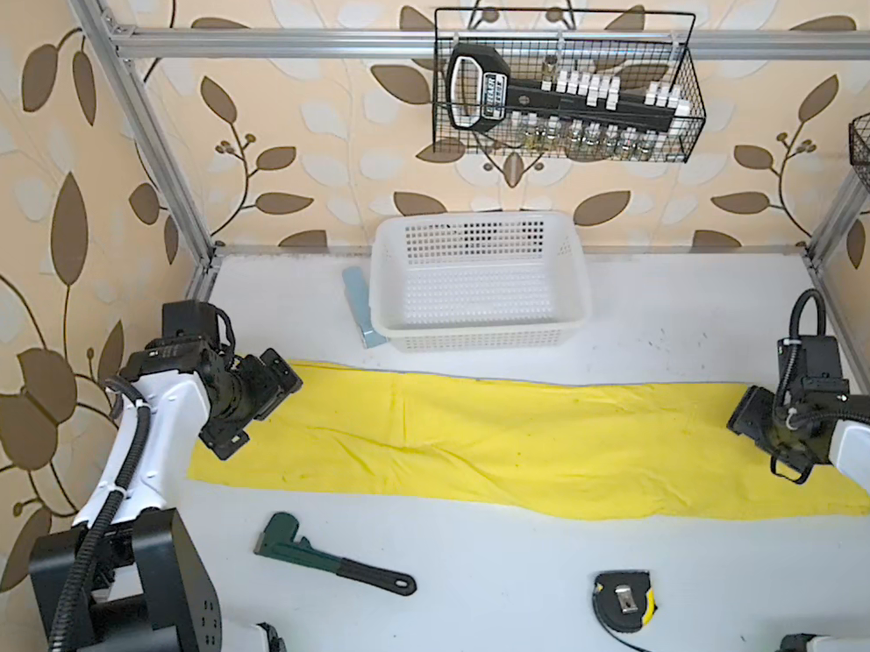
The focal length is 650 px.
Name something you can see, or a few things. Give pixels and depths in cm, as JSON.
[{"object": "black yellow tape measure", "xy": [625, 602], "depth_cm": 80.3}, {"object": "green pipe wrench", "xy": [281, 538], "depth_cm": 86.7}, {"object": "white perforated plastic basket", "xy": [437, 280], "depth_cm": 119.0}]
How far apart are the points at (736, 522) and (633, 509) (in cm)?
14.1
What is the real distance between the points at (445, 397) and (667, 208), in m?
0.550
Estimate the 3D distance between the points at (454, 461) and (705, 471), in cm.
35.7
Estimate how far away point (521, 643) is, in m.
0.791
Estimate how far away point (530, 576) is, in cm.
85.1
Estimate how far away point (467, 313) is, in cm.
113.4
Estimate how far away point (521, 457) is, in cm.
93.7
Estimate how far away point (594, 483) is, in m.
0.910
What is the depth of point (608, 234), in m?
1.230
